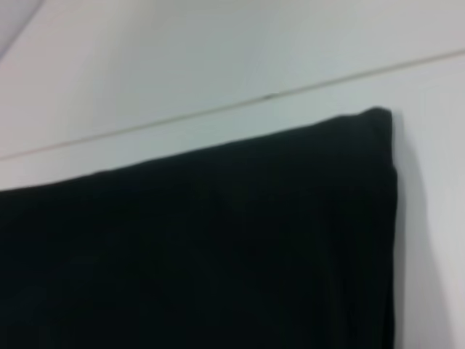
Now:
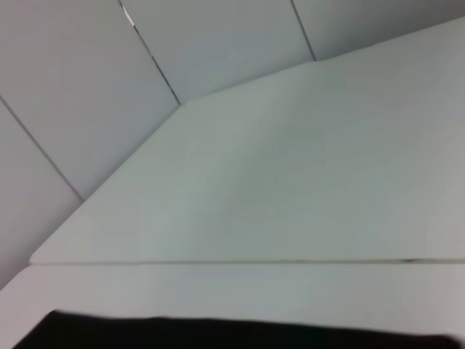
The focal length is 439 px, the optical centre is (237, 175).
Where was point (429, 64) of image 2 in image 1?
out of view
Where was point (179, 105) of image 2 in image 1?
out of view
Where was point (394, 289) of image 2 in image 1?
[251, 125]
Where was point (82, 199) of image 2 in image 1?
out of view
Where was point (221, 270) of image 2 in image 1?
[104, 142]
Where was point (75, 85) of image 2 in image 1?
out of view
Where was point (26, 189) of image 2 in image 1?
out of view
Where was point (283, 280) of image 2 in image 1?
[160, 139]
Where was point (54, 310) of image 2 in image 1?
out of view
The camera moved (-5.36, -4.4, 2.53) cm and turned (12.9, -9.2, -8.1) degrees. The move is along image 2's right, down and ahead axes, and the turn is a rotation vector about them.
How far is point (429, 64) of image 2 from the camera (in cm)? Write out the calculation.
Same point in image 1: out of view, so can't triangulate
Depth ~ 68.8 cm
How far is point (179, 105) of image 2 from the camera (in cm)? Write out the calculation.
Same point in image 1: out of view, so can't triangulate
Depth ~ 117.9 cm
